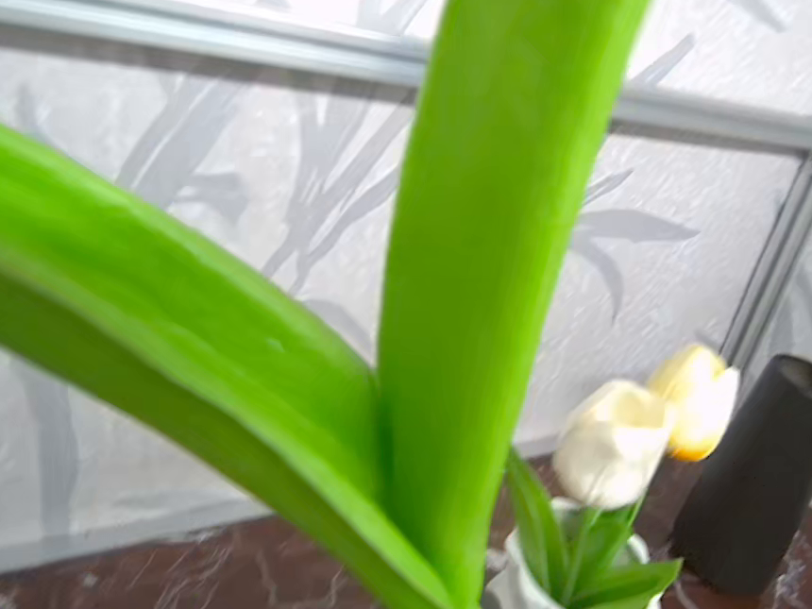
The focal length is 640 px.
Which sideways nudge to the white tulip at (615, 440) is the risky one with the dark cone-shaped vase at (740, 515) nearby, left or right from the camera's view?
(A) left
(B) right
Answer: B
To tow the dark cone-shaped vase at (740, 515) toward the nearer side edge of the picture, do you pull it left?
(A) yes
(B) no
Answer: B
